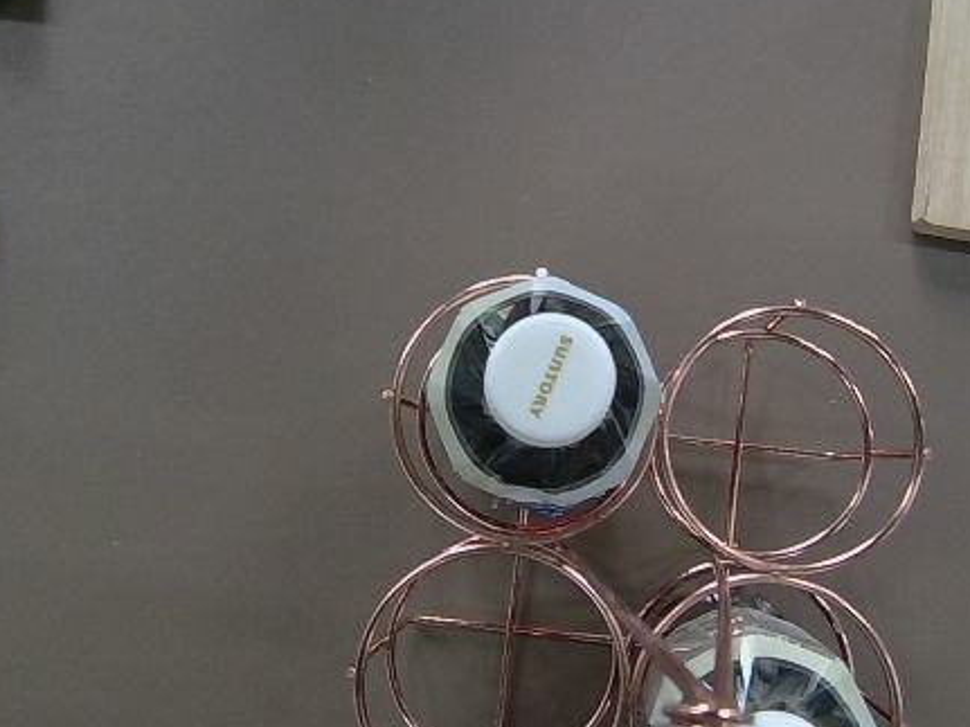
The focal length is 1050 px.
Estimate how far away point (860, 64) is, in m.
0.48
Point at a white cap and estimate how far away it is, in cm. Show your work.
Position in the image: (550, 379)
Edges: (550, 313), (550, 446)
Size in the image = 446 - 313 = 133 px
Real size: about 3.5 cm
Depth = focal length * real size / size in the image = 1050 * 3.5 / 133 = 27.6 cm
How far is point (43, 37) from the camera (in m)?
0.47
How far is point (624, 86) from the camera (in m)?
0.48
